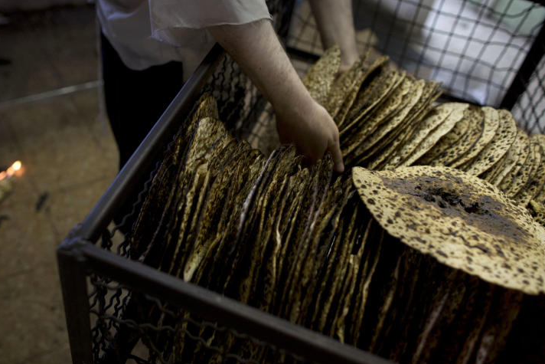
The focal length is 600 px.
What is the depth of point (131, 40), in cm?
117.7
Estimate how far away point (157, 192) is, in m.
0.833
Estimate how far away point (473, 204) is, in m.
0.843
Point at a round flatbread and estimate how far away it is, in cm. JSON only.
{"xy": [469, 228], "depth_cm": 78.3}
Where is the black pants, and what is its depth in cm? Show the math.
Pixel: (135, 97)
Endpoints: (121, 166), (138, 71)
Size in the image = √((138 - 121)² + (166 - 71)²) = 97 px
True size ≈ 21.1 cm
Distance from the camera = focal length × true size / size in the image = 600 × 21.1 / 97 = 130.5 cm
